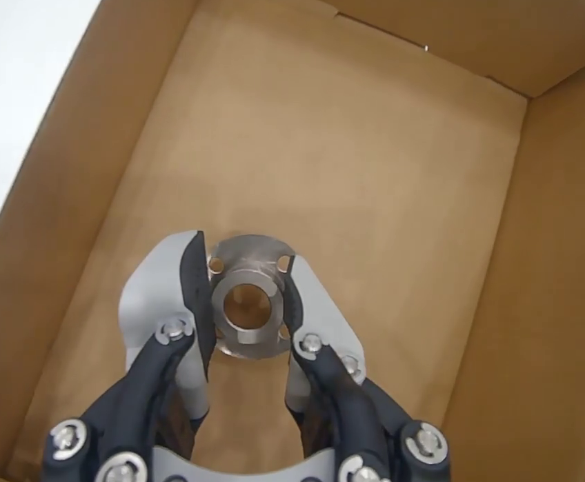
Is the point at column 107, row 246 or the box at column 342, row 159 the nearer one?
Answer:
Should be the point at column 107, row 246.
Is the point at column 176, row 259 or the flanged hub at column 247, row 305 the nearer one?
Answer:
Should be the point at column 176, row 259.
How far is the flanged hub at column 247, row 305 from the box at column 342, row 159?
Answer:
About 9.4 cm, straight-line.
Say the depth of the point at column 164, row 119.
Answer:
Roughly 16.7 cm.
